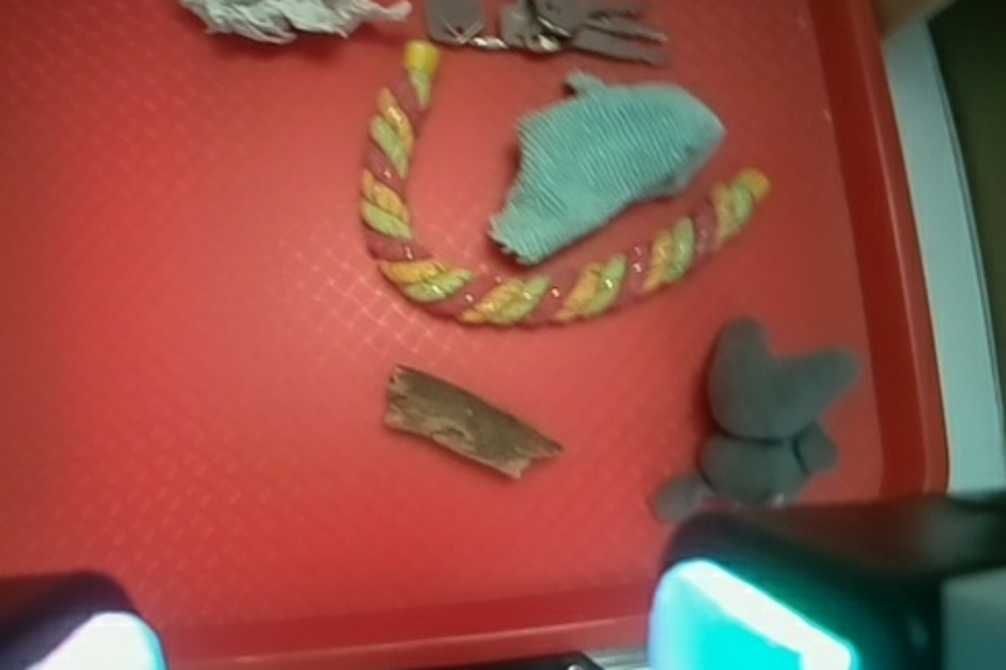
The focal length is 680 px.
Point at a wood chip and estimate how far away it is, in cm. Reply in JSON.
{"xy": [433, 409], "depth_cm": 24.9}
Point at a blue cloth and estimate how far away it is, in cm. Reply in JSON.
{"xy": [607, 151], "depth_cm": 23.9}
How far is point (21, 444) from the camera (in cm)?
25.9
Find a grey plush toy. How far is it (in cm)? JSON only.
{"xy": [767, 446], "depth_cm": 23.8}
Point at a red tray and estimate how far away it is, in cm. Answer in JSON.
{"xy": [135, 332], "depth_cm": 26.2}
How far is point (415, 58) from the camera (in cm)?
25.3
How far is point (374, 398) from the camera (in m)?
0.261
